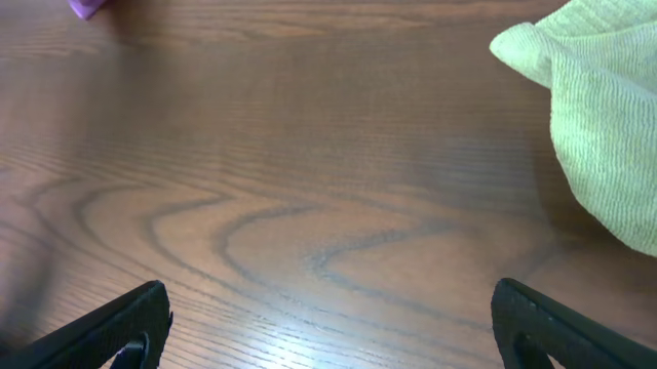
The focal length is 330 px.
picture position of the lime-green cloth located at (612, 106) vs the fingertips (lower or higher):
Higher.
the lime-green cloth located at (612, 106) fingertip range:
0.19m.
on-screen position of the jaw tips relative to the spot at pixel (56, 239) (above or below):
Below.
